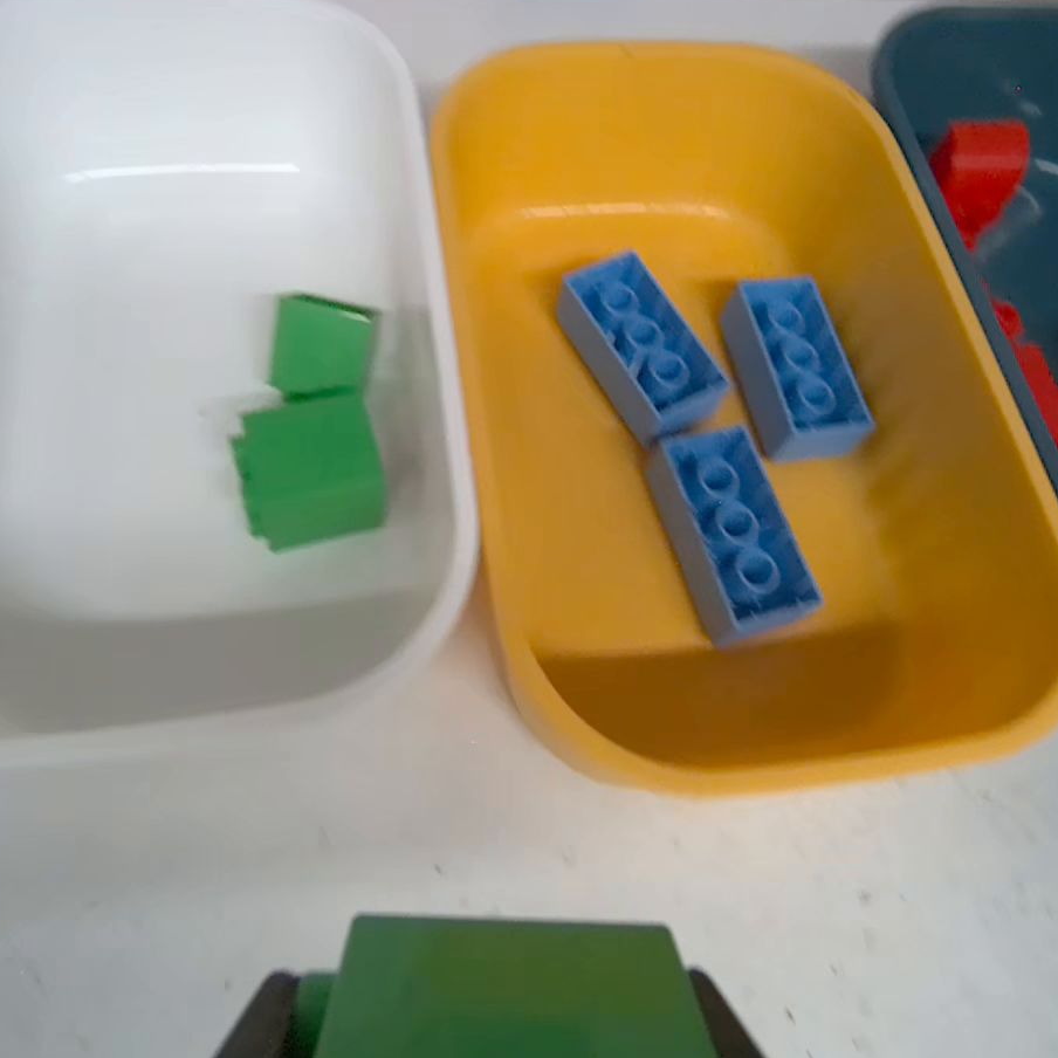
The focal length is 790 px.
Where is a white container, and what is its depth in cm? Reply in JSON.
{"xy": [139, 160], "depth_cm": 31.1}
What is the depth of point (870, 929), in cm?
23.7
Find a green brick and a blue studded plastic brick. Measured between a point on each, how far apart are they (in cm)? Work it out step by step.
Green brick: at (327, 336), depth ~ 26.5 cm
Blue studded plastic brick: at (748, 576), depth ~ 25.9 cm
Offset across the image ~ 15.8 cm
Depth offset = 26.5 - 25.9 = 0.6 cm
Total distance = sqrt(offset across the image**2 + depth offset**2) = sqrt(15.8**2 + 0.6**2) = 15.8 cm
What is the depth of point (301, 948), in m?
0.220
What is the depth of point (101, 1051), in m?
0.207
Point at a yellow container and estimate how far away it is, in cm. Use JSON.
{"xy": [709, 156], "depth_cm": 31.5}
